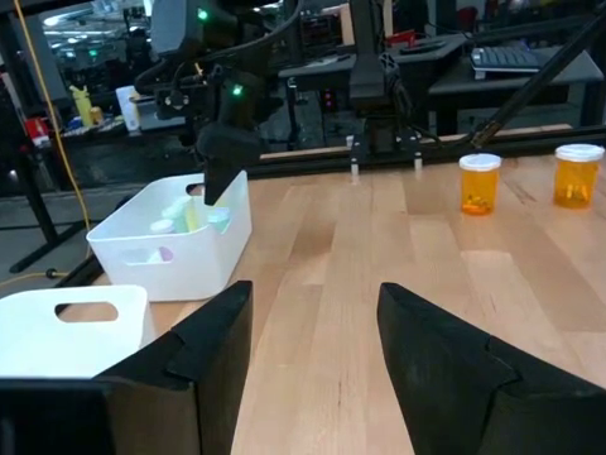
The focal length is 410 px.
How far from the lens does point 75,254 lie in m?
2.516

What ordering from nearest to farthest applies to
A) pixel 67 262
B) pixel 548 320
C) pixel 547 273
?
pixel 548 320 → pixel 547 273 → pixel 67 262

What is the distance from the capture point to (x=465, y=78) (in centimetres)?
103.3

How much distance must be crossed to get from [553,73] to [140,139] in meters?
1.824

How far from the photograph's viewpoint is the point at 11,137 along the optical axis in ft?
6.974

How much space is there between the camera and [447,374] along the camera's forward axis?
0.235ft

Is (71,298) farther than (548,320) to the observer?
No

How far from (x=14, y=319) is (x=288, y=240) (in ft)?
1.025

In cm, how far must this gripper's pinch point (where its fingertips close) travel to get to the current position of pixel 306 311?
29.0

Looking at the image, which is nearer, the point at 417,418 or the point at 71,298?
the point at 417,418

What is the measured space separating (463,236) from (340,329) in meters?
0.213

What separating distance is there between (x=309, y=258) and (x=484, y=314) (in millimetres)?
199

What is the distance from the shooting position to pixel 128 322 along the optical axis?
0.317 m

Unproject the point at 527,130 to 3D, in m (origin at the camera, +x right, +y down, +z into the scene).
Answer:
(0.404, -0.175, 0.758)

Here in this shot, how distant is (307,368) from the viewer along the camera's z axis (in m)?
0.325

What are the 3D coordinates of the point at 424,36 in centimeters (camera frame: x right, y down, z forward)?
(35.6, -56.3, 122.3)

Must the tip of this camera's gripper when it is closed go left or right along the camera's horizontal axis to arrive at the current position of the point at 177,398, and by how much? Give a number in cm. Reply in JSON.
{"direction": "left", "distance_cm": 2.0}

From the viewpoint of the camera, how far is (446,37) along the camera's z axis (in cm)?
125.9

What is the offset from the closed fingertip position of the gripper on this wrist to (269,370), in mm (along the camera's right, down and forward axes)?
(-32, 95, 217)

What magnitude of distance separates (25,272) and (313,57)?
219.1 cm

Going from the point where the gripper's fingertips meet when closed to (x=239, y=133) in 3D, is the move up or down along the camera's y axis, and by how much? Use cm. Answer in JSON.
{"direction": "up", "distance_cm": 11.4}

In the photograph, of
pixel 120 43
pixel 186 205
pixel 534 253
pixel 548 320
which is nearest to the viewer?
pixel 548 320

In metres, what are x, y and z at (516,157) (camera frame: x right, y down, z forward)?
(0.360, -0.118, 0.707)

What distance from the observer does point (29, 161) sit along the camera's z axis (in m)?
2.403

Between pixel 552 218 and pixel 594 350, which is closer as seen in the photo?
pixel 594 350

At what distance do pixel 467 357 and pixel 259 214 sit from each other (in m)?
0.574

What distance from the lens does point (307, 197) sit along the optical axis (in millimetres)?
667
